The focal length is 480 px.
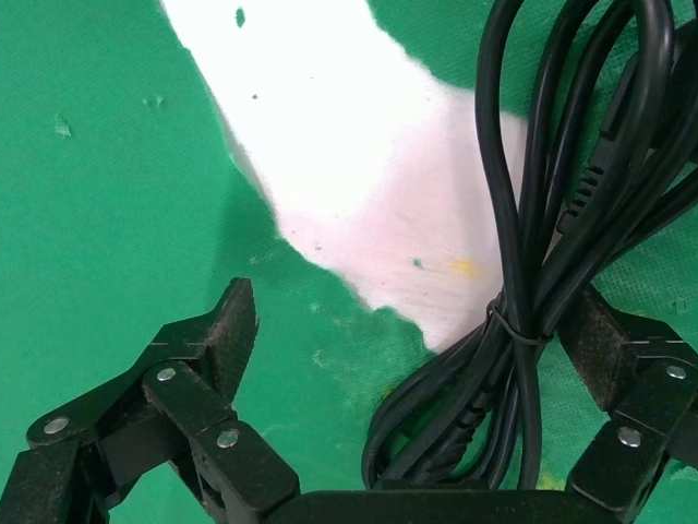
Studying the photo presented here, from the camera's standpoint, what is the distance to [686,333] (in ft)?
0.46

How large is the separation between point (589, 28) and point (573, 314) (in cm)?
7.9

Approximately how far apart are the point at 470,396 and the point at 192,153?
0.13 metres

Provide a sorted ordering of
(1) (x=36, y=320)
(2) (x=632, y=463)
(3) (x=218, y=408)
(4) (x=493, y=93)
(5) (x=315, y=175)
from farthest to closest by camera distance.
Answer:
(1) (x=36, y=320) > (5) (x=315, y=175) > (4) (x=493, y=93) > (3) (x=218, y=408) > (2) (x=632, y=463)

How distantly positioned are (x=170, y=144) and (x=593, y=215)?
0.14 m

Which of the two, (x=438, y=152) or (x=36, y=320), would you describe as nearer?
(x=438, y=152)

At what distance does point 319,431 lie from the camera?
196 mm

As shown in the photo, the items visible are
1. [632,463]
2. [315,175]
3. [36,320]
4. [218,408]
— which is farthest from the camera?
[36,320]

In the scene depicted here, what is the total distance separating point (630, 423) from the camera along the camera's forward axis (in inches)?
3.28

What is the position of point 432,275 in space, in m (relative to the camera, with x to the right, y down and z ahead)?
(0.028, 0.005, 0.157)

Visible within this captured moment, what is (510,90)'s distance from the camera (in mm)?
131

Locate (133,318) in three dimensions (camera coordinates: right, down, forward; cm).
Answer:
(-9.4, 2.5, 21.2)

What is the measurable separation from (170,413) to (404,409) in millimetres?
95

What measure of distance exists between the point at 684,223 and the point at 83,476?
160mm

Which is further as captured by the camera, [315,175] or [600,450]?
[315,175]

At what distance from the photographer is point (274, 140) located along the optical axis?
158mm

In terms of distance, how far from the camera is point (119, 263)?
203 mm

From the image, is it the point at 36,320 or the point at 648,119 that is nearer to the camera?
the point at 648,119

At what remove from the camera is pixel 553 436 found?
0.540 feet

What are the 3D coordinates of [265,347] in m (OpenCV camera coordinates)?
(-0.033, 0.034, 0.189)

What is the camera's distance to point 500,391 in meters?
0.15

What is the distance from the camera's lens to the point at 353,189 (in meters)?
0.15

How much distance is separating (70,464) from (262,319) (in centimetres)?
10.3
